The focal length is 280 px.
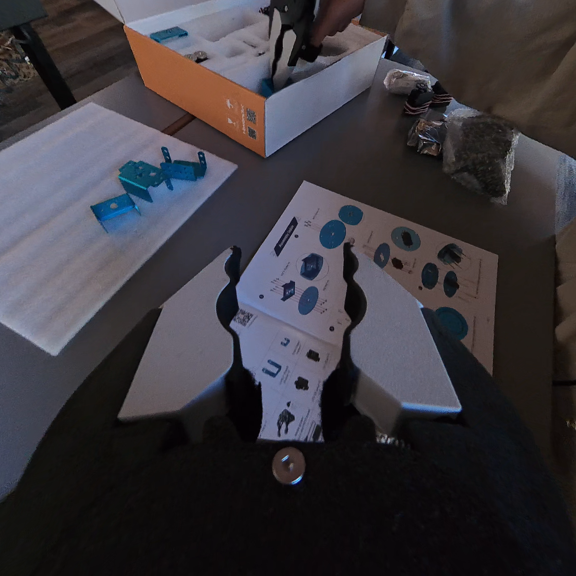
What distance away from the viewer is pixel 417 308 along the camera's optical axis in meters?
0.092

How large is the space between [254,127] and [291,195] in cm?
10.8

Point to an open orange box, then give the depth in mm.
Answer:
[194,87], 399 mm

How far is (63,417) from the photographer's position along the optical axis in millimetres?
64

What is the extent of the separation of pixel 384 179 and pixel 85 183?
1.373 feet

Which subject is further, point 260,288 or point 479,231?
point 479,231

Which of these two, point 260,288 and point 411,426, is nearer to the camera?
point 411,426

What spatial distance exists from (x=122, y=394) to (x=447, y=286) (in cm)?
35.4

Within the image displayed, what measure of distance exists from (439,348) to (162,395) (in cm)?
7.4

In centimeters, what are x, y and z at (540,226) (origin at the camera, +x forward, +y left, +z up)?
(38.9, -37.4, 9.2)

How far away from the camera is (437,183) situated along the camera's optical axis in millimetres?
417

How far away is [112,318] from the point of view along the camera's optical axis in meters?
0.288

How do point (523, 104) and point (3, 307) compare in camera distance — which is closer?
point (3, 307)

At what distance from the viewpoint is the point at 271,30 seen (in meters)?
0.393

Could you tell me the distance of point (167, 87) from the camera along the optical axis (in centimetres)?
43.9

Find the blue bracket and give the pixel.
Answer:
(267, 87)

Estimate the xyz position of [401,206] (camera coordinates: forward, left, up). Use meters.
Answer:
(0.389, -0.167, 0.120)

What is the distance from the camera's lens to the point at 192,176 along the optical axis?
36.9 centimetres

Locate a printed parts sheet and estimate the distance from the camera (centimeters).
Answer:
(386, 226), 36.9 centimeters

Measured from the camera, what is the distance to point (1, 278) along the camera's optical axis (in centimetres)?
29.7

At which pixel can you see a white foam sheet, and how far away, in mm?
(38, 229), 326 mm
